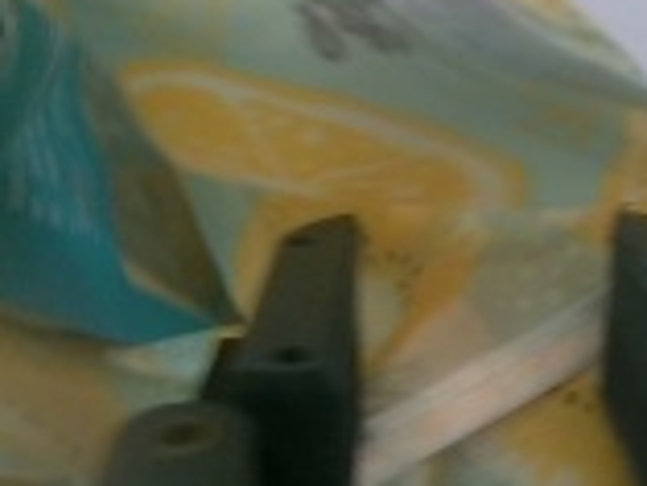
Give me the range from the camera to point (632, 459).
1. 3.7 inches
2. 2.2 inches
1
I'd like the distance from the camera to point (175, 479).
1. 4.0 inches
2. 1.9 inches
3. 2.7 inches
3
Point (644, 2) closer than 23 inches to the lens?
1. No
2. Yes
2
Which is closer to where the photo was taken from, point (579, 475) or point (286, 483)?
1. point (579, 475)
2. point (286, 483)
2
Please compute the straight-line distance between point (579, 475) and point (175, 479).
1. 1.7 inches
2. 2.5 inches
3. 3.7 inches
2
